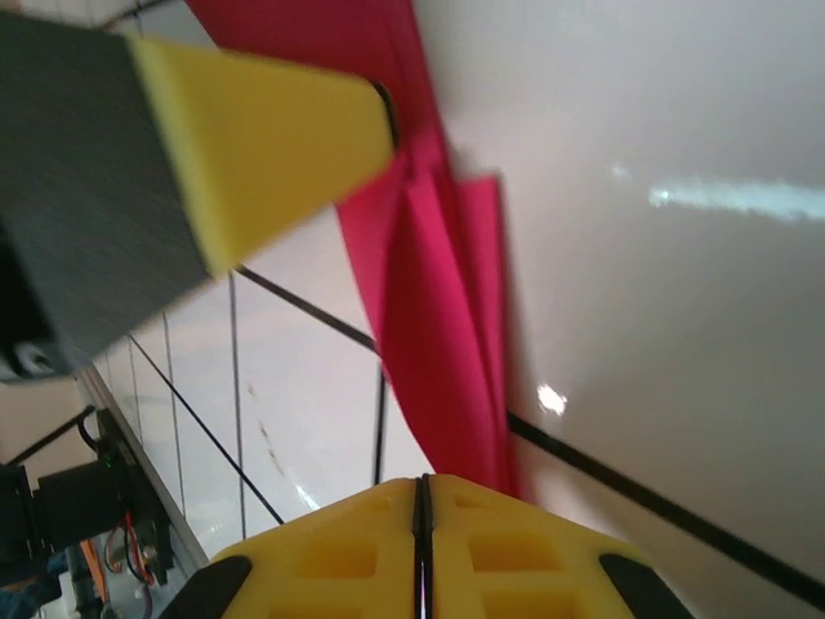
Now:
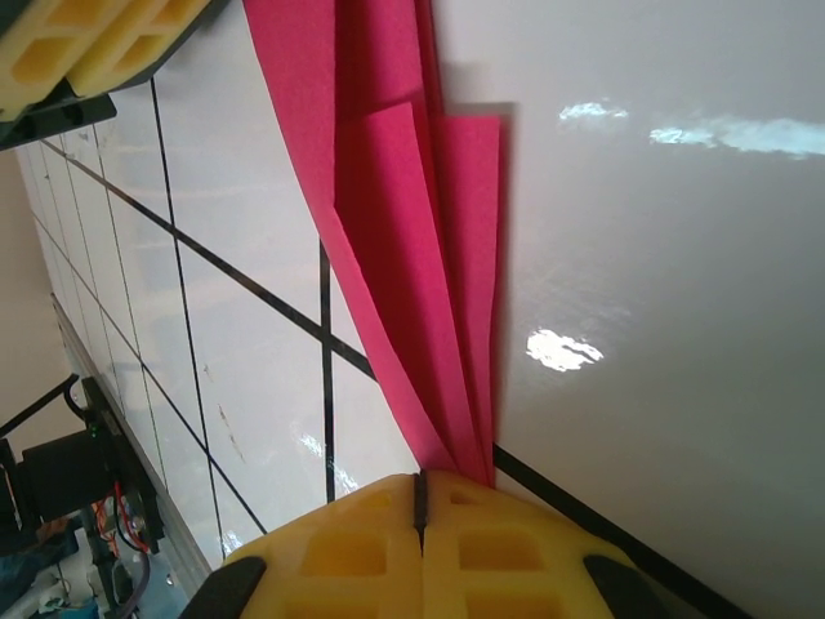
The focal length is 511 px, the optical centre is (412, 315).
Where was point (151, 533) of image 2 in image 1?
[161, 563]
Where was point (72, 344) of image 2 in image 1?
[86, 374]
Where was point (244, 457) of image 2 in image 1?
[283, 471]
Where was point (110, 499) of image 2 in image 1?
[120, 530]
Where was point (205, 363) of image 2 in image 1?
[250, 383]
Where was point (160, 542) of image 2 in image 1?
[169, 572]
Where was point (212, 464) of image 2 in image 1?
[244, 483]
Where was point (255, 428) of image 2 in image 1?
[300, 442]
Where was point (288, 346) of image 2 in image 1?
[345, 362]
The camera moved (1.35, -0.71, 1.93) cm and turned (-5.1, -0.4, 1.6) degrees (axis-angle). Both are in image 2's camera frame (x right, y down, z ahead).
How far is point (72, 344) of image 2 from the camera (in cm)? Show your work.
Same point in image 1: (86, 374)
Lens distortion: small
With the camera's turn undone = (86, 374) rotated by (5.1, 0.4, -1.6) degrees = (94, 337)
Disparity in x = 94 - 72 = 22 px
Pixels from centre = 94 - 412 = -318 px
Depth = (focal length · move right - pixels from centre · move ahead) / disparity = (511 · 1.35 - (-318) · 1.93) / 22 = (689.85 - (-613.74)) / 22 = 1303.59 / 22 = 59.3 cm
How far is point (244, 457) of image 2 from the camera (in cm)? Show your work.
Same point in image 1: (283, 471)
Lens distortion: small
With the camera's turn undone = (283, 471) rotated by (5.1, 0.4, -1.6) degrees = (293, 426)
Disparity in x = 293 - 244 = 49 px
Pixels from centre = 293 - 412 = -119 px
Depth = (focal length · move right - pixels from centre · move ahead) / disparity = (511 · 1.35 - (-119) · 1.93) / 49 = (689.85 - (-229.67)) / 49 = 919.52 / 49 = 18.8 cm
